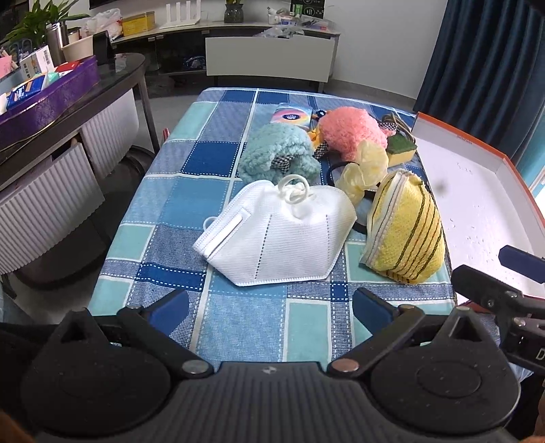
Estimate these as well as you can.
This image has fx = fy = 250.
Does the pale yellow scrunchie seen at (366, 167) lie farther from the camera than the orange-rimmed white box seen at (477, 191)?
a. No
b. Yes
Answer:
a
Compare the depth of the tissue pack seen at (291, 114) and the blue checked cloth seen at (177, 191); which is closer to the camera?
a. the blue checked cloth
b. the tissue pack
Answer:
a
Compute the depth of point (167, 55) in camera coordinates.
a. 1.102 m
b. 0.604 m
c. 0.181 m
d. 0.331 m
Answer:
a
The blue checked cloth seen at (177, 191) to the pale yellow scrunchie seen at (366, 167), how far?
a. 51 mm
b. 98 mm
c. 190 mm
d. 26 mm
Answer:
c
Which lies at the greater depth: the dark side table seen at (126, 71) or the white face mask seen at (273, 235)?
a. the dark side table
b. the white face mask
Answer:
a
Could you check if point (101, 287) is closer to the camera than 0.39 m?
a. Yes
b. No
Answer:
a
